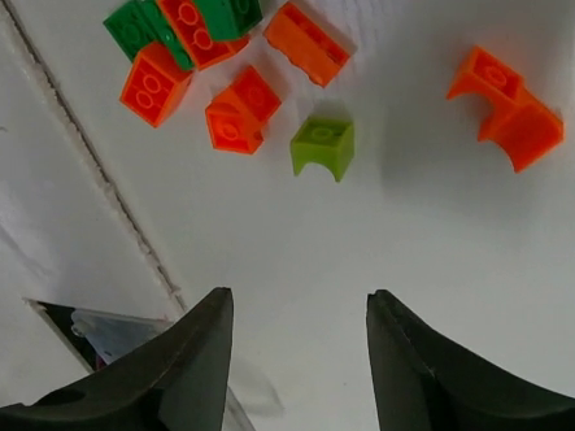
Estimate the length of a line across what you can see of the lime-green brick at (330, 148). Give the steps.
Actual size: about 2.1 cm
Opposite edges: (291, 143), (354, 152)
Apparent size = sqrt((354 - 291)^2 + (152 - 143)^2) = 64 px
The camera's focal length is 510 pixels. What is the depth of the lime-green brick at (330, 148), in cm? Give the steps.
Distance = focal length * actual size / apparent size = 510 * 2.1 / 64 = 16.7 cm
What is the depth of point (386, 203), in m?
0.178
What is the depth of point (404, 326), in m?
0.113
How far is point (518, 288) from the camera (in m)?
0.181
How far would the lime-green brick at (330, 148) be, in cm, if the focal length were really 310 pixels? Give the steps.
Distance = focal length * actual size / apparent size = 310 * 2.1 / 64 = 10.2 cm
